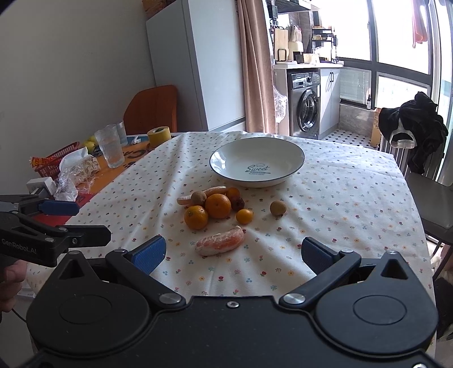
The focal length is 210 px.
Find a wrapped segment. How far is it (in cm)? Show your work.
Position in the image: (221, 241)
Opposite edges: (197, 251), (244, 234)
Size in the image = √((244 - 197)² + (251 - 234)²) = 50 px
Real size ≈ 7.3 cm
Depth = focal length × real size / size in the image = 210 × 7.3 / 50 = 30.7 cm
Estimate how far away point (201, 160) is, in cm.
54.9
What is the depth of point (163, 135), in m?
0.68
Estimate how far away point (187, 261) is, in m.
0.29
